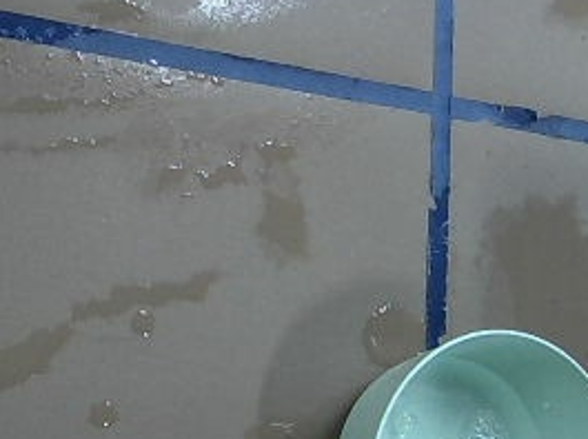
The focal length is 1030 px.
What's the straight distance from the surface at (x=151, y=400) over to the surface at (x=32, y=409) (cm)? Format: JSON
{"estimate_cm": 4.7}

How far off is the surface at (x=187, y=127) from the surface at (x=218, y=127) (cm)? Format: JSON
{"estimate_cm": 1.3}

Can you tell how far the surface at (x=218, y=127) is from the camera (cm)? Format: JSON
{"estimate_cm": 41.2}

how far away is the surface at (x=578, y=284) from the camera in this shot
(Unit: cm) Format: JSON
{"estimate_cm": 49.1}

